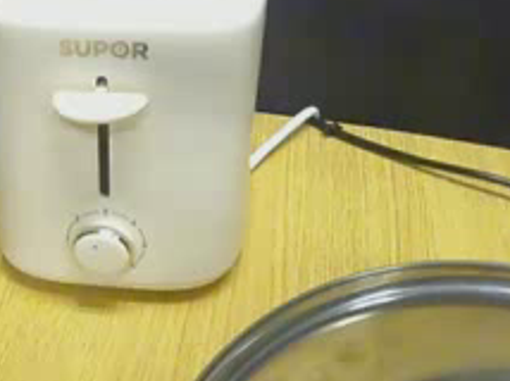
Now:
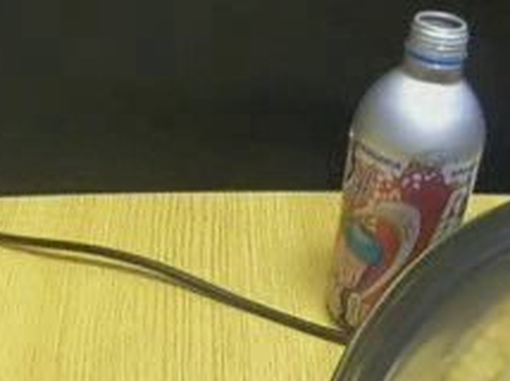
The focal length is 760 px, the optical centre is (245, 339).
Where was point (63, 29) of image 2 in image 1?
out of view
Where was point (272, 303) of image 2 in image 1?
out of view
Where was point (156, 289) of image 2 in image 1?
out of view
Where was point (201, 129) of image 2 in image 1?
out of view
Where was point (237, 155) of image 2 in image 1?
out of view
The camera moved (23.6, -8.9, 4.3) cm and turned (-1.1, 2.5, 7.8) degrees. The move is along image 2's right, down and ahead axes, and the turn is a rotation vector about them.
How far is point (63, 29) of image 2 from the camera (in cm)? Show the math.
Same point in image 1: out of view, so can't triangulate
Depth by eye ≈ 50.6 cm
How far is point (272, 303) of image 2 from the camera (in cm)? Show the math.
Same point in image 1: out of view, so can't triangulate
Depth by eye ≈ 43.8 cm
